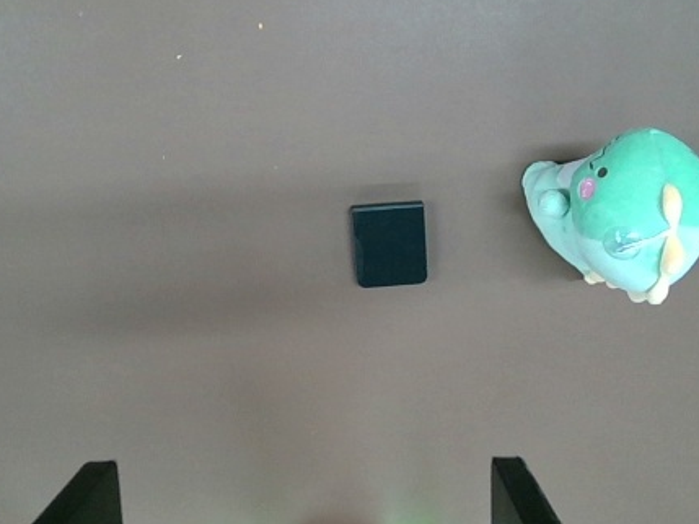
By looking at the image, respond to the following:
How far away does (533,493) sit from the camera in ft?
0.42

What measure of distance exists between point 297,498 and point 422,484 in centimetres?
14.5

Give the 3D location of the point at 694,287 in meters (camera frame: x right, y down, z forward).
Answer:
(0.359, 0.026, 0.653)

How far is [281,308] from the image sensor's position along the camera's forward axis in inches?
26.17

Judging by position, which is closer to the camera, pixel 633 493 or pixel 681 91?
pixel 681 91

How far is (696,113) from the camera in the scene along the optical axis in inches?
23.69

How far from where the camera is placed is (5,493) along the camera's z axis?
2.404 ft

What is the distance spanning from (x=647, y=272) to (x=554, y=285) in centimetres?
18.4

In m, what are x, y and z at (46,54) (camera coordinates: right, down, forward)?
(-0.290, -0.199, 0.592)

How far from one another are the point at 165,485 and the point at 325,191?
39.0cm

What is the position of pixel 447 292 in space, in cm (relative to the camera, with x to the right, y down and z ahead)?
(10.2, 3.1, 65.8)

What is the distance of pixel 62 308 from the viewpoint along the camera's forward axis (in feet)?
2.19

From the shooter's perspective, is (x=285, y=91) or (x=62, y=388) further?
(x=62, y=388)

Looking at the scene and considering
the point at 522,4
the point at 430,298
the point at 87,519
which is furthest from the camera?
the point at 430,298

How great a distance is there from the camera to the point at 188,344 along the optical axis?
0.68 m

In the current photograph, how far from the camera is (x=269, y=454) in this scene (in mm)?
715

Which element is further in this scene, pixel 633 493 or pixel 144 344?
pixel 633 493

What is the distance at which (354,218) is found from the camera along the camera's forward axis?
62.5cm

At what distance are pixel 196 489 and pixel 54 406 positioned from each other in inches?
7.24

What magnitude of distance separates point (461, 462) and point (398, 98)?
0.41 meters

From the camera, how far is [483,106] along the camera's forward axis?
603 mm

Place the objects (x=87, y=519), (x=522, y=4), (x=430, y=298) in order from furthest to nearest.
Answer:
(x=430, y=298)
(x=522, y=4)
(x=87, y=519)

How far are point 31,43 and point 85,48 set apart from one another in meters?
0.05
